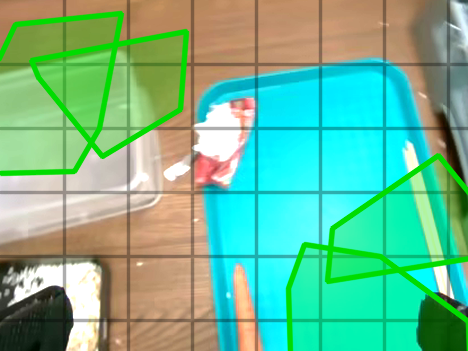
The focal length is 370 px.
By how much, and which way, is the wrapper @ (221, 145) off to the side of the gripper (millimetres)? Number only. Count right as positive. -33
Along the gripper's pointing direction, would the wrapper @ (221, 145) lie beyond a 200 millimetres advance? Yes
